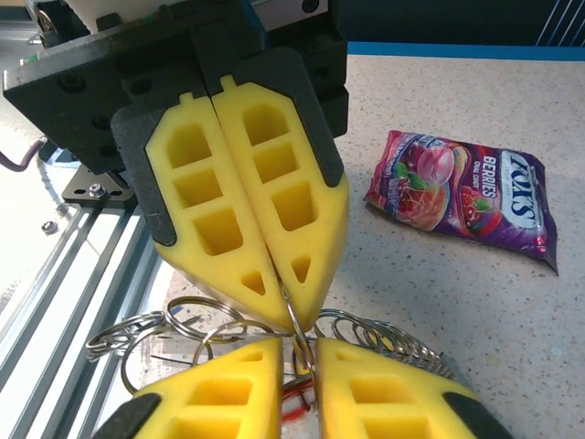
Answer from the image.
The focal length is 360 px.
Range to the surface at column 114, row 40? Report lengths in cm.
9.8 cm

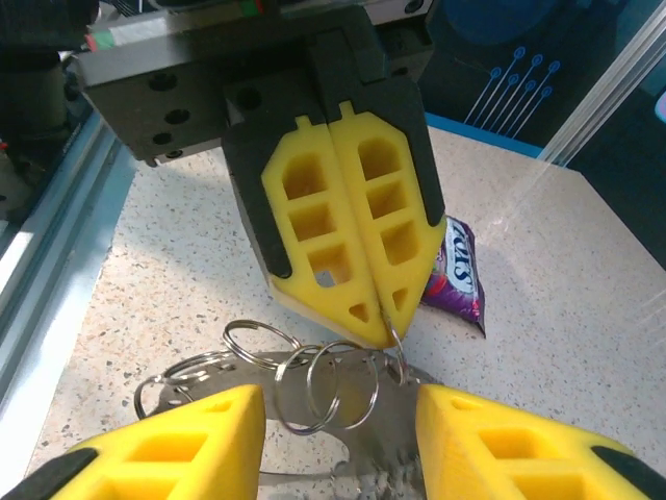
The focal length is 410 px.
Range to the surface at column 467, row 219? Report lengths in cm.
48.7 cm

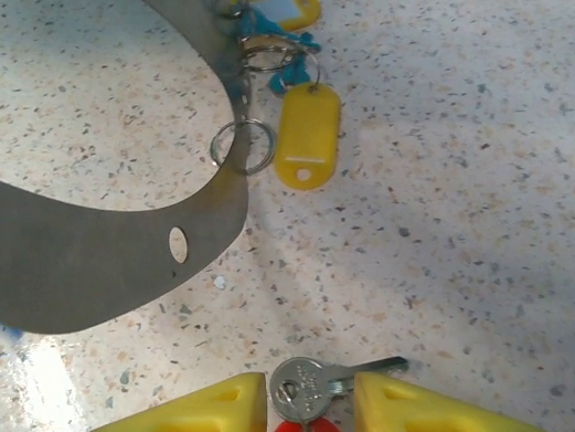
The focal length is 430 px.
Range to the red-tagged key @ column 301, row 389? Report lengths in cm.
11.7 cm

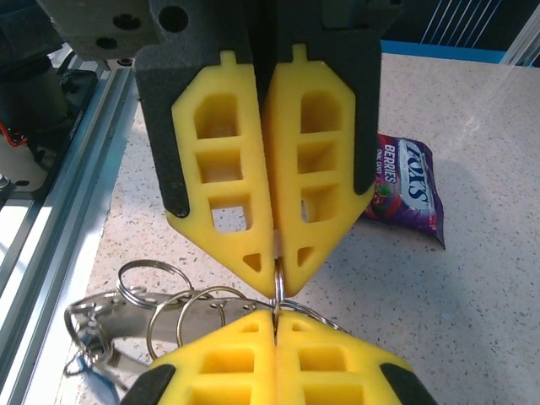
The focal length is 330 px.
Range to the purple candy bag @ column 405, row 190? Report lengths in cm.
31.2 cm

